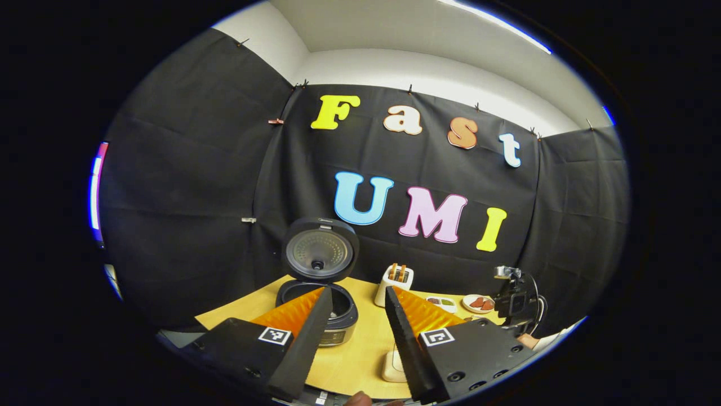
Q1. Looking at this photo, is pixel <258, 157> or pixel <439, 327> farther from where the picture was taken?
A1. Pixel <258, 157>.

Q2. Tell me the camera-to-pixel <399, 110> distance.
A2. 100.2 centimeters.

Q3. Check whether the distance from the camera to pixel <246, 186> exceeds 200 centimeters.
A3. No.

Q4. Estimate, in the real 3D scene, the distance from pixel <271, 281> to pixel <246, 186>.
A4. 74.6 centimeters.

